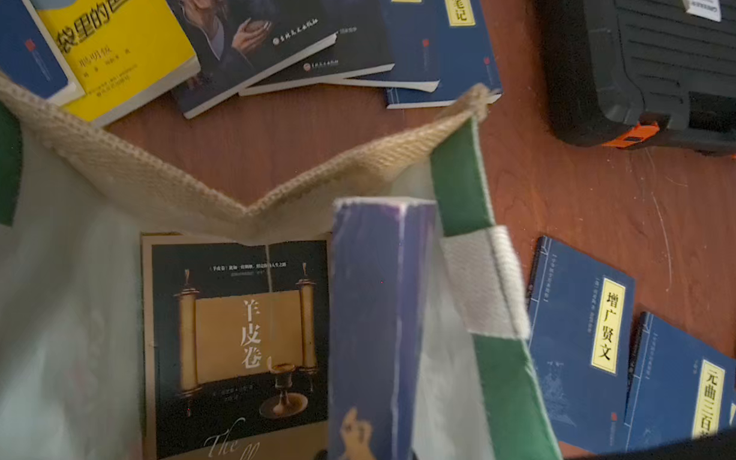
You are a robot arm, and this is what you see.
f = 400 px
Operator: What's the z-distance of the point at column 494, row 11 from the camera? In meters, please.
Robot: 0.459 m
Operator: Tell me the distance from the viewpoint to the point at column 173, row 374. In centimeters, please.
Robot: 29.6 cm
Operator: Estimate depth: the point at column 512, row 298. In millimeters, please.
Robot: 142 mm
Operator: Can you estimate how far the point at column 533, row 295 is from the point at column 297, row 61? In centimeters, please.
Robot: 31.6 cm
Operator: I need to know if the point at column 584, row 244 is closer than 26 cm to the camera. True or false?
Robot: False
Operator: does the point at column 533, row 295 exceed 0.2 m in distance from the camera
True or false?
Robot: True
